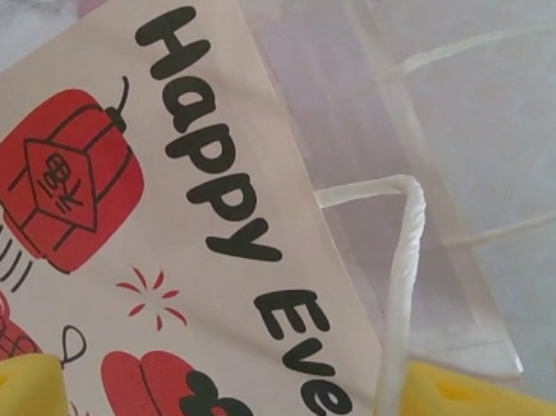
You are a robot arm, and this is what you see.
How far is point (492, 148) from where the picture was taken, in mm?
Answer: Roughly 652mm.
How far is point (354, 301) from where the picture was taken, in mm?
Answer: Roughly 152mm.
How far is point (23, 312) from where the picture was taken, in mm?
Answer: Roughly 201mm.
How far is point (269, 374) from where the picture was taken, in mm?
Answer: Roughly 171mm.
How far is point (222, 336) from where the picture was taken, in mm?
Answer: Roughly 171mm.
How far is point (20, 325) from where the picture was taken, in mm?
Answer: Roughly 205mm.
